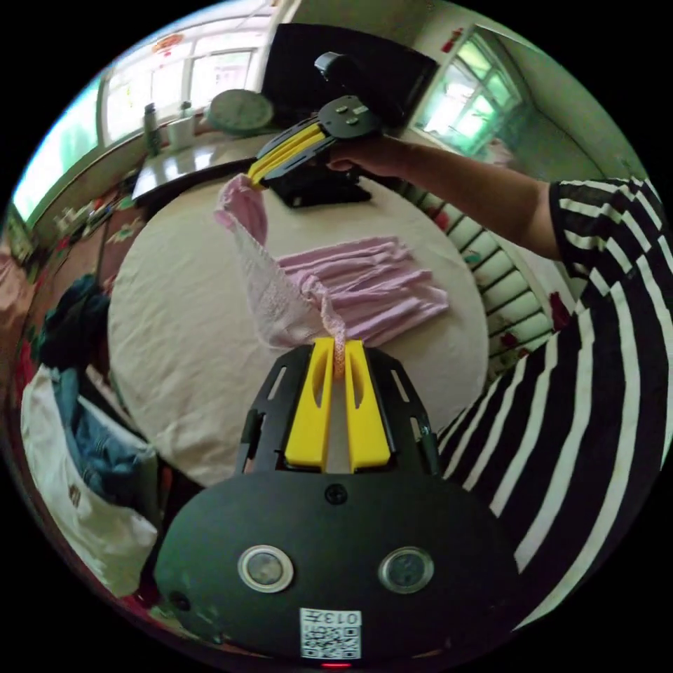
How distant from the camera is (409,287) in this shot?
0.44 metres

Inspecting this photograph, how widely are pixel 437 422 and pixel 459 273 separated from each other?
48.5 centimetres

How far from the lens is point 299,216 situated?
0.46 meters

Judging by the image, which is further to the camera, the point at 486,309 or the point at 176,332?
the point at 486,309

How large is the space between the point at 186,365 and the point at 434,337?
1.669ft

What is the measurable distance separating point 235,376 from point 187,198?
1.890 feet

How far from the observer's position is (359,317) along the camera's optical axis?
372mm

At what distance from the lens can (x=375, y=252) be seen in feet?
1.50

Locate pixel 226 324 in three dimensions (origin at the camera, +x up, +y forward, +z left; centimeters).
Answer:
(2.9, 31.5, 20.3)

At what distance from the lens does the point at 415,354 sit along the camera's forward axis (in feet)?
1.32

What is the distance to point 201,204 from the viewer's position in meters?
0.39

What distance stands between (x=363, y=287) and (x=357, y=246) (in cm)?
12.1

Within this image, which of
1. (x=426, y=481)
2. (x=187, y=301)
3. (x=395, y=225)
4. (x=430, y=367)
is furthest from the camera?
(x=395, y=225)

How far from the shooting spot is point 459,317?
487mm

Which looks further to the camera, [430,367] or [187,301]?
[430,367]

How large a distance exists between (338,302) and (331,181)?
0.47m

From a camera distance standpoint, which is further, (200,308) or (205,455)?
(200,308)

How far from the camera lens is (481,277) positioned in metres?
0.91

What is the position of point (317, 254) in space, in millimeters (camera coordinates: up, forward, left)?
(188, 405, 49)

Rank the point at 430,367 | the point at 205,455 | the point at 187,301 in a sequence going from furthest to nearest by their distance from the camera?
the point at 430,367 > the point at 187,301 > the point at 205,455

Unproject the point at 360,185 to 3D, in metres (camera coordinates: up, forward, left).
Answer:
(0.589, 0.613, -0.076)

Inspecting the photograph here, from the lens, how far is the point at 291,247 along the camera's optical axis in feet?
1.36

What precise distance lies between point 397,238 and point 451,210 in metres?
0.68
